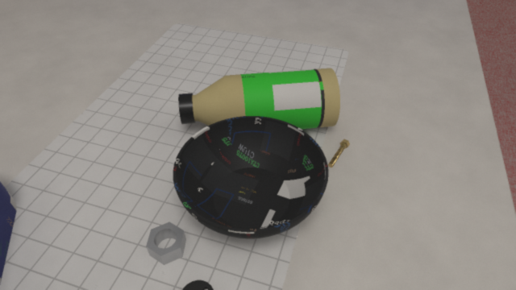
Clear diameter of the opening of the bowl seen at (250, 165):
11.7 cm
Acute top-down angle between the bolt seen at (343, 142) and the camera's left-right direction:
58 deg
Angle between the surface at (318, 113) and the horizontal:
82 deg
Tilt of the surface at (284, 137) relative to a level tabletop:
65 deg
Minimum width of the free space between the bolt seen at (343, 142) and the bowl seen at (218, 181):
3.4 cm
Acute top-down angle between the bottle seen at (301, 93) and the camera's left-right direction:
7 deg
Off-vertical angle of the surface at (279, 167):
49 deg
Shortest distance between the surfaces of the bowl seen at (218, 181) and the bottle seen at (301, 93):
0.9 cm
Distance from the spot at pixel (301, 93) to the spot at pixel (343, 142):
6.6 cm
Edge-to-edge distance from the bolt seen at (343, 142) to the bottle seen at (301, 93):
1.7 cm
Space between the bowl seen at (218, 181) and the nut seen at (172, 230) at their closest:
1.6 cm
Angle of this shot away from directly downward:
46 deg
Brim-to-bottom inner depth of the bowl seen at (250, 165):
3.9 cm
